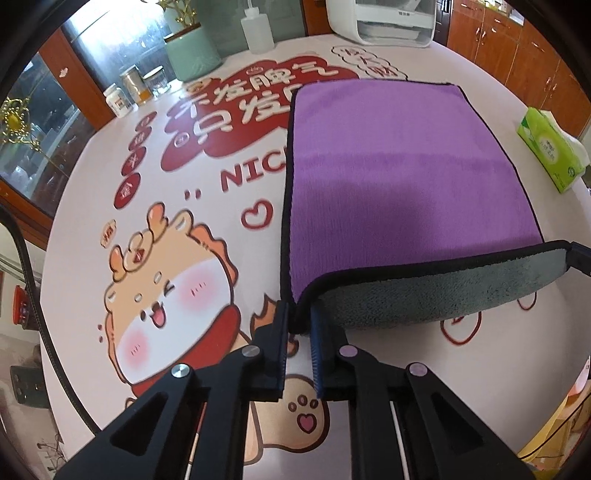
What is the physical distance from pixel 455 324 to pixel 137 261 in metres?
0.302

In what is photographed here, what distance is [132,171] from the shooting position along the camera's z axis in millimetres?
267

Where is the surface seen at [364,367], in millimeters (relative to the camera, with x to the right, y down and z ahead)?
(24, 39, 66)

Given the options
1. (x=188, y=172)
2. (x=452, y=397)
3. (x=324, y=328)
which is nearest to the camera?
(x=452, y=397)

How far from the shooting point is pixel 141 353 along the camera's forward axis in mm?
162

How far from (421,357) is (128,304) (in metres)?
0.268

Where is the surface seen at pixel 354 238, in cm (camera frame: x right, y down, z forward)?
(4.7, -0.9, 17.1)

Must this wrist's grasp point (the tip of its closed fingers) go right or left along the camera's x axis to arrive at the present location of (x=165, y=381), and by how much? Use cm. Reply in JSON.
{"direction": "left", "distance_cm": 4.1}

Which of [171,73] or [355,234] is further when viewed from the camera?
[171,73]

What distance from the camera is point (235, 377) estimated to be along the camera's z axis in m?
0.062

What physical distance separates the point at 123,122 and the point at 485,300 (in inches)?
27.72

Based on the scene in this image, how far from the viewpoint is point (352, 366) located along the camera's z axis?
68 mm

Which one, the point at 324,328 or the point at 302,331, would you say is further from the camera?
the point at 302,331

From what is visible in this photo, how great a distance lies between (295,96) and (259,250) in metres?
0.224

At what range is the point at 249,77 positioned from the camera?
0.319 meters

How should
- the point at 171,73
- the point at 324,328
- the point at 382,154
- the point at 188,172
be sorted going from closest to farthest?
the point at 324,328
the point at 382,154
the point at 188,172
the point at 171,73

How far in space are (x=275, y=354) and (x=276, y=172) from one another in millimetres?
177

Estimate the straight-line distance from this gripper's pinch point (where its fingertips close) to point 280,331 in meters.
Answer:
0.042

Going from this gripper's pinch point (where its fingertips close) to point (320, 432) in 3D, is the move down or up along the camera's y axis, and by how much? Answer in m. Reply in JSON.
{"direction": "down", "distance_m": 0.096}

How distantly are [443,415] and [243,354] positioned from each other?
0.071m

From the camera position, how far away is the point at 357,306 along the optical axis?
0.121 metres

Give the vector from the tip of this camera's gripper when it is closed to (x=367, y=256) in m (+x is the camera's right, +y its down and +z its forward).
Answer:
(0.055, -0.030, 0.034)

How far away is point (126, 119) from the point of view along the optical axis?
37.6 cm

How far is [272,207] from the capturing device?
0.197m

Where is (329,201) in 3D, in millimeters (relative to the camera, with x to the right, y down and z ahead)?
(30, -41, 187)

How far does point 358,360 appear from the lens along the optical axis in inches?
2.74

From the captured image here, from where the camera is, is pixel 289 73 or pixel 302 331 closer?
pixel 302 331
